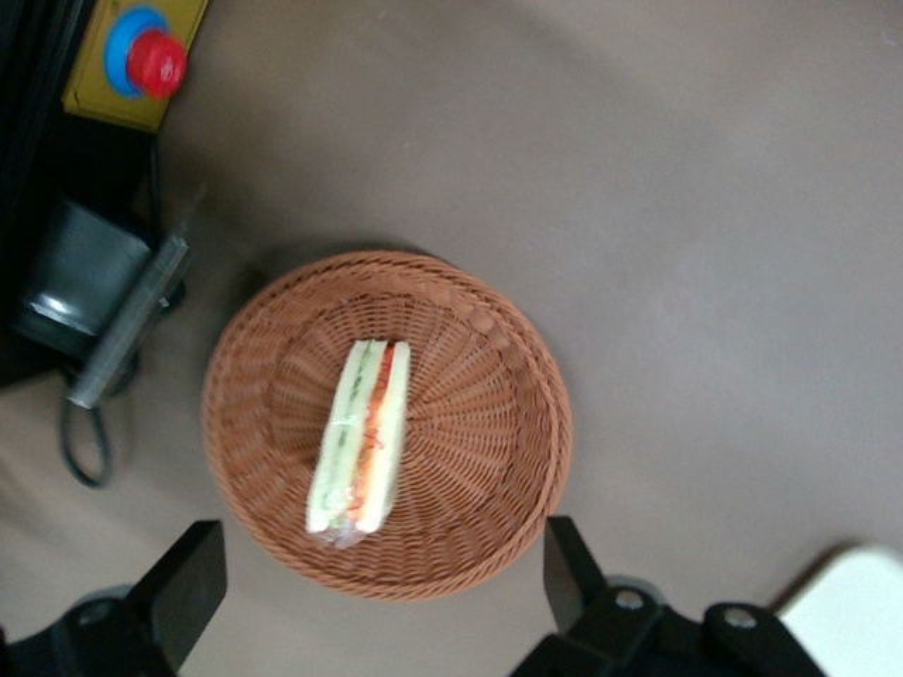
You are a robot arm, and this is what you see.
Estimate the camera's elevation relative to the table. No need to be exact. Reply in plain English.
The camera is 18 inches above the table.
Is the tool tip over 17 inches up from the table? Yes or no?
no
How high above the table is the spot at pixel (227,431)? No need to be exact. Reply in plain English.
The spot at pixel (227,431) is 2 inches above the table.
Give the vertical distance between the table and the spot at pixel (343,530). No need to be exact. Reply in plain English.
Measured up from the table, the spot at pixel (343,530) is at 5 inches.
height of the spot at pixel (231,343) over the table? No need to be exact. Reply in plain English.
Relative to the table, the height of the spot at pixel (231,343) is 2 inches.
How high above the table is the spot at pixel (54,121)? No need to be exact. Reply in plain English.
The spot at pixel (54,121) is 5 inches above the table.
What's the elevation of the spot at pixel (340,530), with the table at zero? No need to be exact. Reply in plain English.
The spot at pixel (340,530) is 5 inches above the table.
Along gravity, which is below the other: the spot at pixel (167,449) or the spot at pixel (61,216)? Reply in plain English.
Of the spot at pixel (167,449) and the spot at pixel (61,216), the spot at pixel (167,449) is lower.
